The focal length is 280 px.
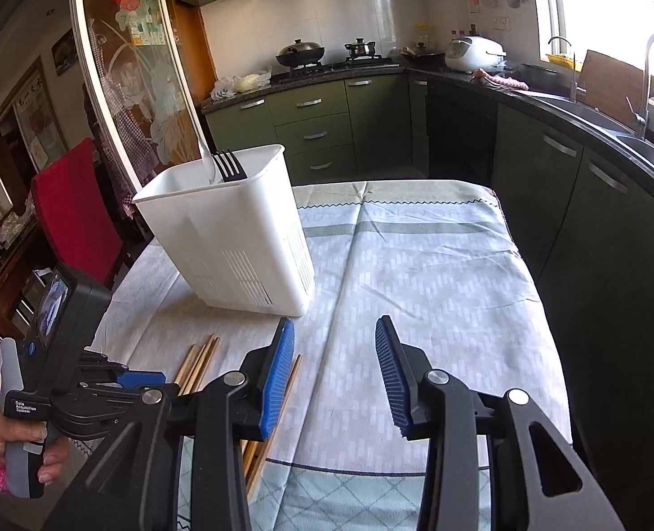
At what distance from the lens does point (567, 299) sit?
0.599 meters

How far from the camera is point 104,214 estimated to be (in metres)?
0.969

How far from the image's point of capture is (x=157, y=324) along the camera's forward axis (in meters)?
0.306

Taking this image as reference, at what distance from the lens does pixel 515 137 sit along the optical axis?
684mm

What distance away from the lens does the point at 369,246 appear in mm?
334

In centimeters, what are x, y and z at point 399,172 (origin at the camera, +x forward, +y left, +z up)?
(183.6, -51.0, 65.8)

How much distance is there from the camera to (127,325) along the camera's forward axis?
31.3cm

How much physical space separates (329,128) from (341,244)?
1.491 m

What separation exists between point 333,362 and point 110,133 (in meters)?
0.956

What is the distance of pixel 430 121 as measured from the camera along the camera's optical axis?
50.58 inches

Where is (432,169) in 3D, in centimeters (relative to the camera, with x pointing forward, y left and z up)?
(149.4, -62.4, 56.8)

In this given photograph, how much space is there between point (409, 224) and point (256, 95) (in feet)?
4.920

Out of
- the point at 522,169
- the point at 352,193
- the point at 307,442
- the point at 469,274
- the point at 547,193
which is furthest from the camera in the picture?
the point at 522,169

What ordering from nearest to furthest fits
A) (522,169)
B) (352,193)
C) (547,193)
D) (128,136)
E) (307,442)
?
(307,442)
(352,193)
(547,193)
(522,169)
(128,136)

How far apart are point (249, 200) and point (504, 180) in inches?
39.34

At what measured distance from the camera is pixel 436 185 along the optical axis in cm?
41.4

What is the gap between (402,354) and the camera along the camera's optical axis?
9.0 centimetres

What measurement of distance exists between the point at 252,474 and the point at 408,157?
1955 mm

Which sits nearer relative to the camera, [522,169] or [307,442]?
[307,442]

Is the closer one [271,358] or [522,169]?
[271,358]

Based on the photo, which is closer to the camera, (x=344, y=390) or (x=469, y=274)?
(x=344, y=390)

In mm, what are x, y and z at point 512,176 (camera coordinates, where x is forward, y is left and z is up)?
(772, -647, 308)

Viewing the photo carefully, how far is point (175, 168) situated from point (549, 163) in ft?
2.885
